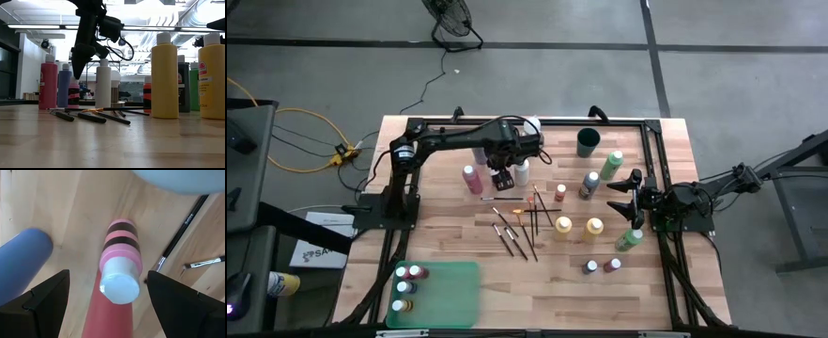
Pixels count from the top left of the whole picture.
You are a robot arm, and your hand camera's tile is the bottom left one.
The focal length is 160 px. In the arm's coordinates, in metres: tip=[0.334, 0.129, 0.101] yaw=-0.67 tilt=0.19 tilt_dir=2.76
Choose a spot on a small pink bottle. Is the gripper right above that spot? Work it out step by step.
Small pink bottle: at (119, 261)
Where the gripper would land: (109, 280)
Gap right in the picture ≈ 0.006 m
Gap up in the picture ≈ 0.011 m
Picture right, in the arm's axes = (cos(yaw), sin(yaw)) = (cos(-0.67), sin(-0.67)) = (0.784, -0.621)
Picture up, in the arm's axes = (-sin(yaw), cos(yaw)) = (0.621, 0.784)
Move = gap right × picture right + gap up × picture up = 0.006 × (0.784, -0.621) + 0.011 × (0.621, 0.784) = (0.012, 0.005) m
Goal = tip + move = (0.334, 0.129) + (0.012, 0.005) = (0.346, 0.134) m
Distance to move = √(0.012² + 0.005²) = 0.013 m
Lined up (within 0.02 m)? 0.013 < 0.02, so yes
